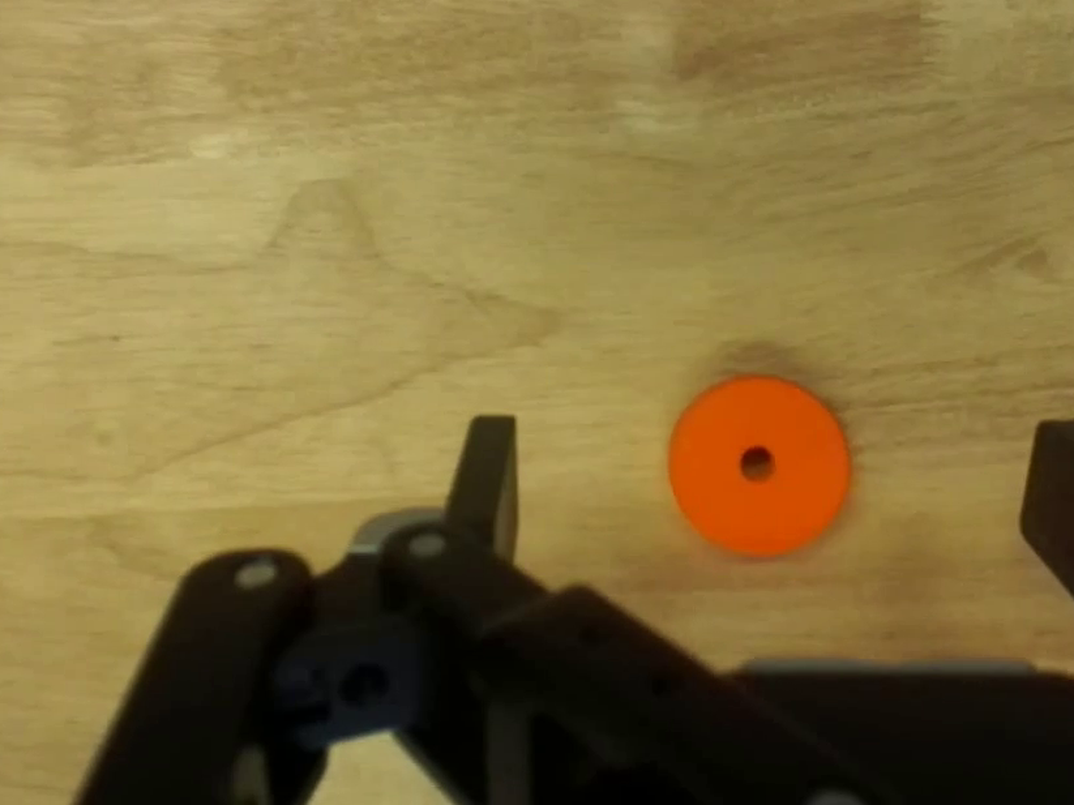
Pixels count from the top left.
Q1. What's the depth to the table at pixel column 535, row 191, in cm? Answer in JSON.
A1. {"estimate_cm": 21.3}

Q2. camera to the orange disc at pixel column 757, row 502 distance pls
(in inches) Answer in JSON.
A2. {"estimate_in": 7.9}

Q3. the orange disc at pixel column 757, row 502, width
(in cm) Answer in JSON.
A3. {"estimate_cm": 3.9}

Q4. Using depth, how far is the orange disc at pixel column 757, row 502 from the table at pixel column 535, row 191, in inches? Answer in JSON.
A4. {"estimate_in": 3.3}

